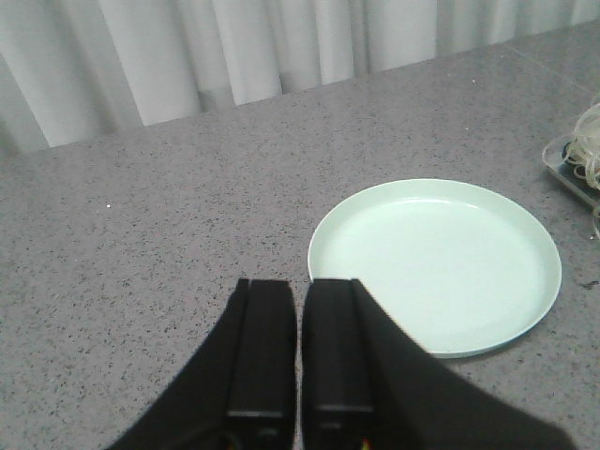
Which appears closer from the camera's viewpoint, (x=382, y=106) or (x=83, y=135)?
(x=382, y=106)

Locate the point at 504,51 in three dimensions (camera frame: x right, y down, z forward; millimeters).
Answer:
(292, -219, 663)

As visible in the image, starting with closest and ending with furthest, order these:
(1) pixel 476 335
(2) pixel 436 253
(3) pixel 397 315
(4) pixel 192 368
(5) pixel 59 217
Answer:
(4) pixel 192 368 < (1) pixel 476 335 < (3) pixel 397 315 < (2) pixel 436 253 < (5) pixel 59 217

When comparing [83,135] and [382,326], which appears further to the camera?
[83,135]

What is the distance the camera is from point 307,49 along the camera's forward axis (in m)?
0.656

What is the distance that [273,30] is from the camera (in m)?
0.640

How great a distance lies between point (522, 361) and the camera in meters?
0.295

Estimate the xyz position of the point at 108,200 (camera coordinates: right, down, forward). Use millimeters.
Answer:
(-213, -4, 512)

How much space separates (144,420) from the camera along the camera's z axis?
2.58 inches

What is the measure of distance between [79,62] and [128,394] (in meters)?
0.471

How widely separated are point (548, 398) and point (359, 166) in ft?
0.921

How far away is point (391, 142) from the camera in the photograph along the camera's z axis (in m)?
0.521

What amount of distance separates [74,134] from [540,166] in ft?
1.907

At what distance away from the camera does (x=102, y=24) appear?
58.6cm

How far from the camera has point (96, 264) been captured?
0.430 m

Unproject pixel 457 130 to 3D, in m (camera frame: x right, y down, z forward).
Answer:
(0.176, -0.082, 0.518)

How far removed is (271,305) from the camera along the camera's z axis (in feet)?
0.331

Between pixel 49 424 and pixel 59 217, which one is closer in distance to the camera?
pixel 49 424

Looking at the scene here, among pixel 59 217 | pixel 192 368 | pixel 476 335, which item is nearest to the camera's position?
pixel 192 368

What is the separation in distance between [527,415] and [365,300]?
0.137 feet

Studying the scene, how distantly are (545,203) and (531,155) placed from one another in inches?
3.04

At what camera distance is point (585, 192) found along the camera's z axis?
0.378 meters

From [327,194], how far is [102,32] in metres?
0.376
